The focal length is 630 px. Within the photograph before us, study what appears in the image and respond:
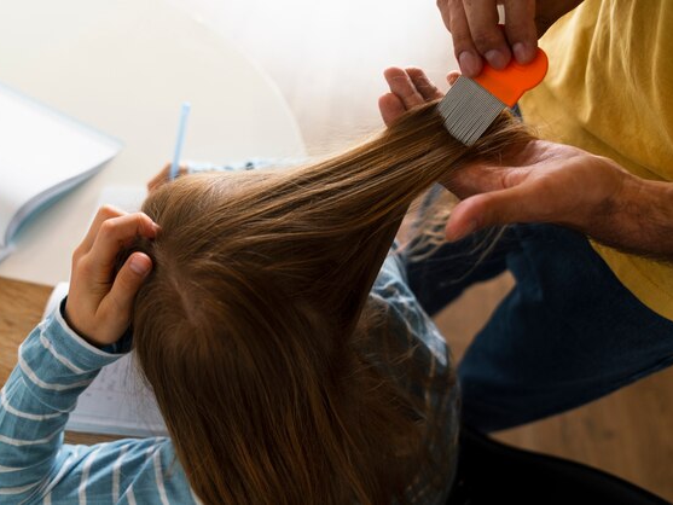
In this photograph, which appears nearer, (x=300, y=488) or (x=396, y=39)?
(x=300, y=488)

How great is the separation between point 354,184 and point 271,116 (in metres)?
0.39

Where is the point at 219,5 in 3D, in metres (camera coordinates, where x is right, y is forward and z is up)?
(-0.36, 1.91, 0.75)

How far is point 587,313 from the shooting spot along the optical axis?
0.81 metres

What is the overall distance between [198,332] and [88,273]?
0.45 feet

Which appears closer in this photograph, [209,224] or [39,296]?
[209,224]

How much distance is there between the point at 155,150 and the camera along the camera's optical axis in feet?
2.93

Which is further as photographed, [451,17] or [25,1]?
[25,1]

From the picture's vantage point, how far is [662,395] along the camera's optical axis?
59.1 inches

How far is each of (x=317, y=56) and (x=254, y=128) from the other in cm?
105

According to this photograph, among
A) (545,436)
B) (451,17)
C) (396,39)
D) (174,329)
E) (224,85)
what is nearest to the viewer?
(174,329)

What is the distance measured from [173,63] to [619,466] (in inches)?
49.6

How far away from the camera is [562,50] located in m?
0.78

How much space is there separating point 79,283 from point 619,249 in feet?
1.74

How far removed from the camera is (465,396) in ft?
3.71

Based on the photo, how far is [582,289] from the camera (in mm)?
797

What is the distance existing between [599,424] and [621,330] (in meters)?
0.79

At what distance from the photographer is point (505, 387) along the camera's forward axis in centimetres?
104

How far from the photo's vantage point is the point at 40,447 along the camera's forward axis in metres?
0.62

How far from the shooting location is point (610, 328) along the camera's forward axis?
2.62 ft

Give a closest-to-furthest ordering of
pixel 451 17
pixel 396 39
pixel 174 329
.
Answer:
pixel 174 329, pixel 451 17, pixel 396 39

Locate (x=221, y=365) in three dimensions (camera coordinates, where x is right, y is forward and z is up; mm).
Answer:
(-97, 532, -96)

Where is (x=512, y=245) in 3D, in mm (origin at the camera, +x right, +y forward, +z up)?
(248, 891, 9)
